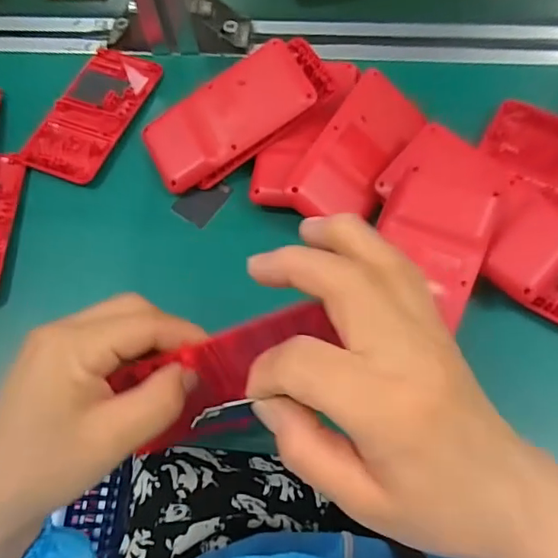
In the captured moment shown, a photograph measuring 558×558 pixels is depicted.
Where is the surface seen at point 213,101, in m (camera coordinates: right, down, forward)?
(-0.047, -0.126, 0.365)

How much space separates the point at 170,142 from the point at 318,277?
0.225 metres

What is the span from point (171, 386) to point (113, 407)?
2.6 centimetres

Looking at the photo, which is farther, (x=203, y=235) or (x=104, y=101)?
(x=104, y=101)

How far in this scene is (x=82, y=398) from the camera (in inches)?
7.67

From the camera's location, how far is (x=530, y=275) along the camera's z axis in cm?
30.4

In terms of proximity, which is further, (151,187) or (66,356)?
(151,187)

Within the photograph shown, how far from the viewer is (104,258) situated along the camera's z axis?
1.186ft

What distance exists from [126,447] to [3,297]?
0.199 meters

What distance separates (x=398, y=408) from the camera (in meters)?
0.156

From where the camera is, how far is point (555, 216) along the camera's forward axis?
12.18 inches

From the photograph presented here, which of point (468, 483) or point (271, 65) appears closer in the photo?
point (468, 483)

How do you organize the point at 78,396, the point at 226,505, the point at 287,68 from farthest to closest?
the point at 226,505 > the point at 287,68 > the point at 78,396

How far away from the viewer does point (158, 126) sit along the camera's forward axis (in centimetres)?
36.8

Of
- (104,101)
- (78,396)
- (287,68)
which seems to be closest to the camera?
(78,396)

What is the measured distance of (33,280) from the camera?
0.354 meters

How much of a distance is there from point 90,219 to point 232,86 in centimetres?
13.9

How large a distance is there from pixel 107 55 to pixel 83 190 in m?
0.123

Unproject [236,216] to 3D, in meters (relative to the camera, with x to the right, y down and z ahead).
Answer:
(-0.030, -0.044, 0.363)

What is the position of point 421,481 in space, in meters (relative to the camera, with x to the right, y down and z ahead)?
(0.044, 0.063, 0.159)

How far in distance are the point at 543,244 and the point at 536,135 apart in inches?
4.22

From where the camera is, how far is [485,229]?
30.3 centimetres

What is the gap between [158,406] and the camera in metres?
0.211
